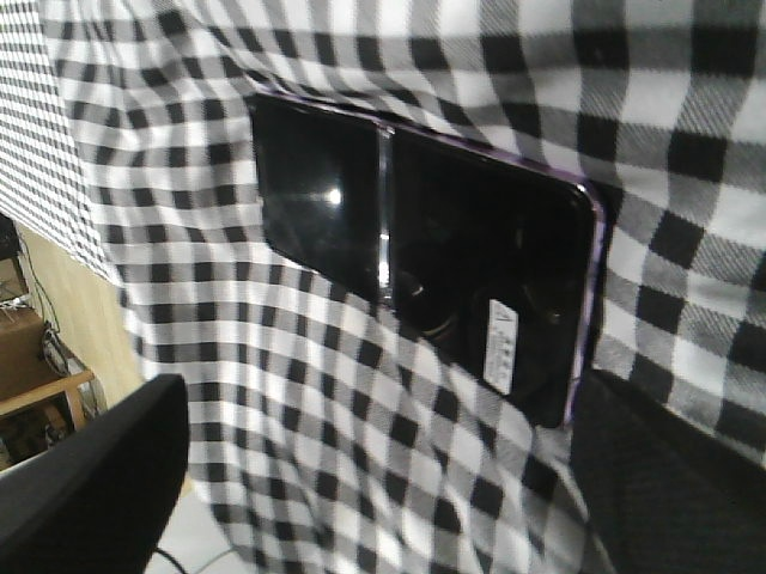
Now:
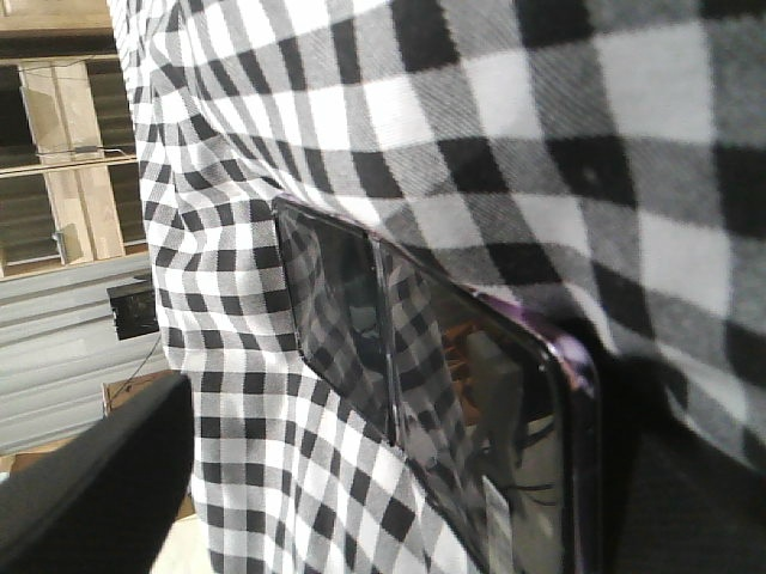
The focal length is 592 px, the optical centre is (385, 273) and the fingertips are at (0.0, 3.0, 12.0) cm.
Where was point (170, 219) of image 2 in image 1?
[103, 118]
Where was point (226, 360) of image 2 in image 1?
[173, 252]
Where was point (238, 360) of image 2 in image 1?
[186, 252]
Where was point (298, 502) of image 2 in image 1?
[266, 362]
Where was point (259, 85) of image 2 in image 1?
out of view
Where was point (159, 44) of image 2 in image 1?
out of view
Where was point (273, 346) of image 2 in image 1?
[219, 238]
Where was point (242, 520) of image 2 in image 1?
[197, 392]
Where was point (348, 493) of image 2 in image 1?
[321, 344]
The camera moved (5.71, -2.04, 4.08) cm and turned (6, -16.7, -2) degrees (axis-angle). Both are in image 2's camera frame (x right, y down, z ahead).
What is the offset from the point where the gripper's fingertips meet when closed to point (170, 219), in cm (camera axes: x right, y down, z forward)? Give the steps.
Same point in image 1: (103, 118)
Lens distortion: small
With the camera's turn undone = (103, 118) rotated by (-6, 16.7, 2) degrees = (301, 187)
Shift in x = 301 - 170 = 131 px
Pixels from centre = 301 - 385 = -84 px
Depth = (focal length * move right - pixels from centre * move ahead) / shift = (592 * 5.71 - (-84) * 4.08) / 131 = (3380.32 - (-342.72)) / 131 = 3723.04 / 131 = 28.4 cm
Right of the camera = (x - centre x) * depth / focal length = (170 - 385) * 28.4 / 592 = -10.3 cm
Down from the camera = (y - centre y) * depth / focal length = (219 - 273) * 28.4 / 592 = -2.6 cm
Offset = (right, down, depth) - fingertips = (-10.3, -2.6, 28.4) - (0.0, 3.0, 12.0) = (-10.3, -5.6, 16.4) cm
Between the fingers? no
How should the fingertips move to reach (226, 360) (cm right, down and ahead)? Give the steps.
Same point in image 1: (173, 252)
Lens distortion: small
With the camera's turn undone = (173, 252) rotated by (-6, 16.7, 2) degrees = (354, 310)
Shift in x = 354 - 226 = 128 px
Pixels from centre = 354 - 385 = -31 px
Depth = (focal length * move right - pixels from centre * move ahead) / shift = (592 * 5.71 - (-31) * 4.08) / 128 = (3380.32 - (-126.48)) / 128 = 3506.8 / 128 = 27.4 cm
Right of the camera = (x - centre x) * depth / focal length = (226 - 385) * 27.4 / 592 = -7.4 cm
Down from the camera = (y - centre y) * depth / focal length = (360 - 273) * 27.4 / 592 = 4.0 cm
Offset = (right, down, depth) - fingertips = (-7.4, 4.0, 27.4) - (0.0, 3.0, 12.0) = (-7.4, 1.0, 15.4) cm
Between the fingers? no
